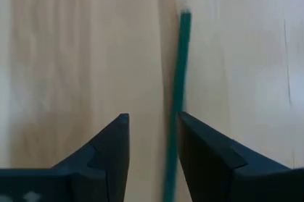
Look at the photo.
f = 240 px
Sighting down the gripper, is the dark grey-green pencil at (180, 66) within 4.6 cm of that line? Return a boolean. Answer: True
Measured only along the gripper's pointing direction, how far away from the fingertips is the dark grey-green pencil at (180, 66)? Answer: 2.0 in
